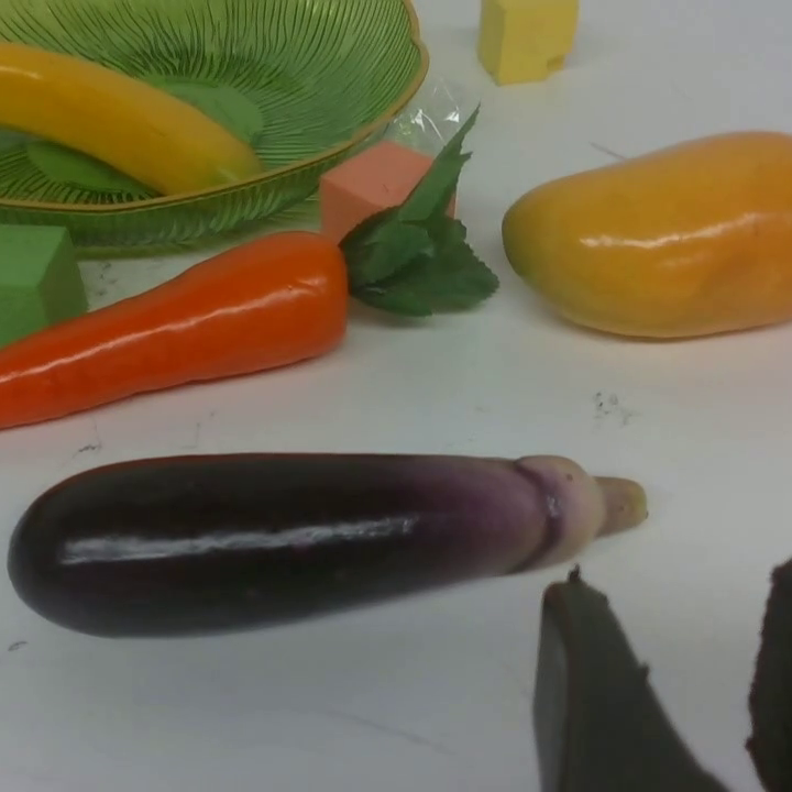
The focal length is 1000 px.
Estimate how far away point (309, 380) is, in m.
0.328
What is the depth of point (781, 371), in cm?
32.0
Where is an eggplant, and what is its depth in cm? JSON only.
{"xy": [211, 542], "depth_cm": 23.6}
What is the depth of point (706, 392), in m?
0.315
